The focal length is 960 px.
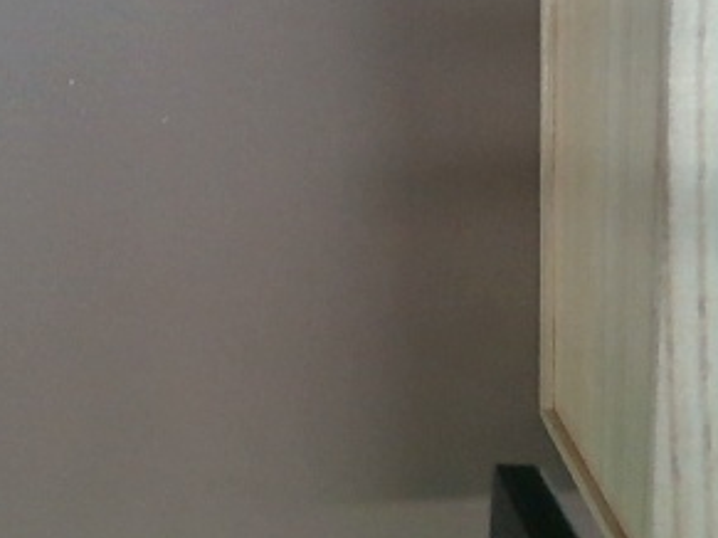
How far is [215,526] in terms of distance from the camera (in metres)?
0.729

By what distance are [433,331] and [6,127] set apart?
1.065 feet

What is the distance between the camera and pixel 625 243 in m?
0.502

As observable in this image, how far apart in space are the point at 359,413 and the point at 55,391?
218 millimetres

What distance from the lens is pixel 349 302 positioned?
67.4 cm

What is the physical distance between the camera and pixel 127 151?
624 millimetres

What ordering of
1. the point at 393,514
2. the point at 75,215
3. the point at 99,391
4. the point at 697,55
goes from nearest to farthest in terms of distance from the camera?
the point at 697,55 < the point at 75,215 < the point at 99,391 < the point at 393,514

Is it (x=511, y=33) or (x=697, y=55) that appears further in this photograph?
(x=511, y=33)

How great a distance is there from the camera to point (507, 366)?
70.2 centimetres

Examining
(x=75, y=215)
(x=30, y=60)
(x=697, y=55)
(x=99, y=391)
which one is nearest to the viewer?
(x=697, y=55)

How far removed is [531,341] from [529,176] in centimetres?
12.1

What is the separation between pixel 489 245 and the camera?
66.8cm

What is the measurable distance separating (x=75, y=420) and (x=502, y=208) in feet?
1.110

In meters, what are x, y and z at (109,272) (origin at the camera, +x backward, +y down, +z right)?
(-0.653, 0.002, -0.172)

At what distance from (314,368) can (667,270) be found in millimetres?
302

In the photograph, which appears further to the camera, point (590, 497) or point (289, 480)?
point (289, 480)

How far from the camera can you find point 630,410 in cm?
52.0

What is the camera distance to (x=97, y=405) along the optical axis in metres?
0.688

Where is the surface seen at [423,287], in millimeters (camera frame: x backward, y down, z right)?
(-675, 11, 43)

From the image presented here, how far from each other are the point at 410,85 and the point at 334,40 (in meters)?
0.058

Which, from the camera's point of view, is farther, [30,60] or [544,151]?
[544,151]

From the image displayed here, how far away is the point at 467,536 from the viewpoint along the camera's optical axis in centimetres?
74.9

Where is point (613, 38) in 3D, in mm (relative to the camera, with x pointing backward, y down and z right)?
(-489, -118, 129)
